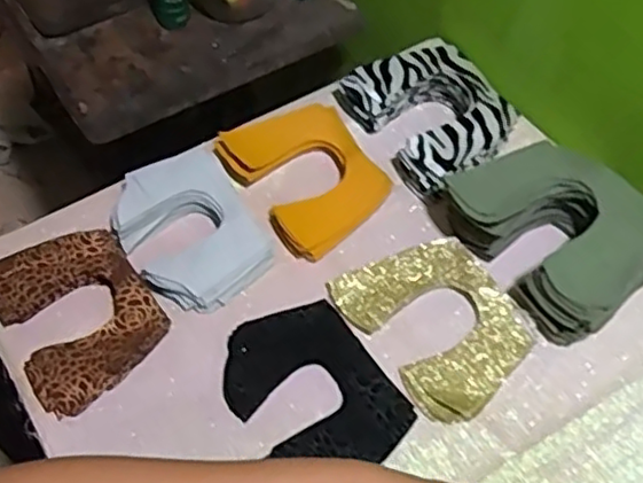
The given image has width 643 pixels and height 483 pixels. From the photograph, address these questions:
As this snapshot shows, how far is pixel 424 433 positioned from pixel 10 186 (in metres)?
1.356

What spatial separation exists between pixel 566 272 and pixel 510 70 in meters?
0.254

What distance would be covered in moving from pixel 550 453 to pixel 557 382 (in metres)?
0.067

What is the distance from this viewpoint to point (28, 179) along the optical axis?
65.10 inches

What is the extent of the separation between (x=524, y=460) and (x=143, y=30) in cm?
62.9

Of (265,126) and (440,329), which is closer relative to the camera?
(440,329)

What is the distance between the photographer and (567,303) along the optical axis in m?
0.655

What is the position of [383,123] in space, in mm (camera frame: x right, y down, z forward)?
(64, -129, 805)

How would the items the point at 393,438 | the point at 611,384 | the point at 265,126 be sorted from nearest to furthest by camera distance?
the point at 393,438 < the point at 611,384 < the point at 265,126

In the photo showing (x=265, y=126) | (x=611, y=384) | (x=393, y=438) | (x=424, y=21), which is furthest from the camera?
(x=424, y=21)

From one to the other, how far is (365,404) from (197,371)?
147 mm

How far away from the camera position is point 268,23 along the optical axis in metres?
0.910

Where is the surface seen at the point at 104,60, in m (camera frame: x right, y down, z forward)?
(-0.266, -0.224, 0.852)

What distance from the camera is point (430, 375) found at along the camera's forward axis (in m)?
0.650

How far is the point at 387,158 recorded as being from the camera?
0.786 meters

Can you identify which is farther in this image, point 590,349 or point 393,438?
point 590,349

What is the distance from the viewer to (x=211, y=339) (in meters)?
0.649

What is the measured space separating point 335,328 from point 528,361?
0.579 feet

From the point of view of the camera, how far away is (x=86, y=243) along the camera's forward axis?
665mm

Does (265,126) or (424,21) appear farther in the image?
(424,21)

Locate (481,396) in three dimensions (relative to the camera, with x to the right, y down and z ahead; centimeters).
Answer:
(13.1, 13.1, 64.4)

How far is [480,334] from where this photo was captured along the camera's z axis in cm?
68.6

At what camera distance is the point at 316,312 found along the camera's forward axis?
0.651 meters
